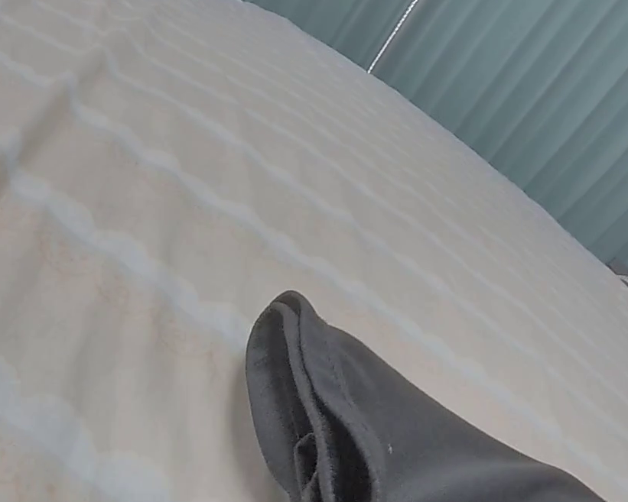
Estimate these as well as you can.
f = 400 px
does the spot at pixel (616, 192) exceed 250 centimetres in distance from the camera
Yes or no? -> No
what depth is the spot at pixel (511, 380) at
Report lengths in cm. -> Approximately 24.8 centimetres
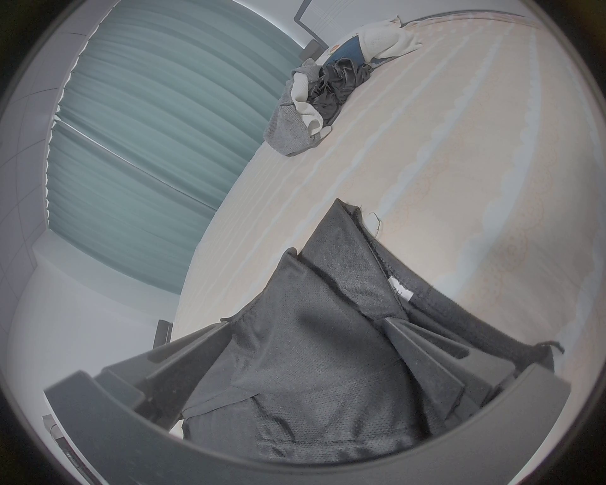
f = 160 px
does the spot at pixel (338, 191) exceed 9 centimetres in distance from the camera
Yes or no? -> Yes
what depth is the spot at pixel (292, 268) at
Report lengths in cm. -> Approximately 14.7 centimetres
